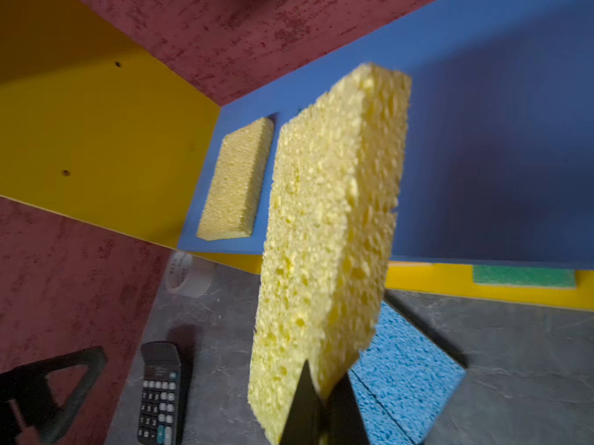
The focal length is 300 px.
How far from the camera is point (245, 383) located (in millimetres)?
426

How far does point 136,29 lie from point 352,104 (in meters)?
0.637

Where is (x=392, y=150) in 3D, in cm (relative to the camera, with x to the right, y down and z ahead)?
(2.7, -1.9, 8.2)

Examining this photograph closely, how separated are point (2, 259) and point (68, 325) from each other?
0.162 meters

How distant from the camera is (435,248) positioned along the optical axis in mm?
162

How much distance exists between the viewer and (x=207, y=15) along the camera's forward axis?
0.472 metres

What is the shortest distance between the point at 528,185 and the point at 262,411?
15.3 cm

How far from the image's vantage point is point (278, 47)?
1.632ft

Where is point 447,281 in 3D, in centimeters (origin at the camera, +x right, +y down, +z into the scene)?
(14.7, 5.3, 28.1)

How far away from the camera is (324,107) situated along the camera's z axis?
10.0cm

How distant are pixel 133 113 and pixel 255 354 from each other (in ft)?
1.069

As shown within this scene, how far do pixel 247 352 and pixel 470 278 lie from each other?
0.316 m

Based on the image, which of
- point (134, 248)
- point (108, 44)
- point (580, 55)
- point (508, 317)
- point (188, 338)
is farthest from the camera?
point (134, 248)

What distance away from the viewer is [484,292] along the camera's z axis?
0.846ft

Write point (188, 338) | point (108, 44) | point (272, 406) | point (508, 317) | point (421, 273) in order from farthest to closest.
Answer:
1. point (188, 338)
2. point (108, 44)
3. point (421, 273)
4. point (508, 317)
5. point (272, 406)

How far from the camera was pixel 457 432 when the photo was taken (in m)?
0.251

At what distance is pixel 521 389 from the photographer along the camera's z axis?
0.229 m

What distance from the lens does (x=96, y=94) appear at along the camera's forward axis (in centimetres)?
32.3

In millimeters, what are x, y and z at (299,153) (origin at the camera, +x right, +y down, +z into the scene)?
(1, -26, 115)

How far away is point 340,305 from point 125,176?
33.8 centimetres

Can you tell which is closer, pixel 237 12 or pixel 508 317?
pixel 508 317

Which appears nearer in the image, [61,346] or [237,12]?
[237,12]

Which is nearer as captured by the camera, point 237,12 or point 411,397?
point 411,397
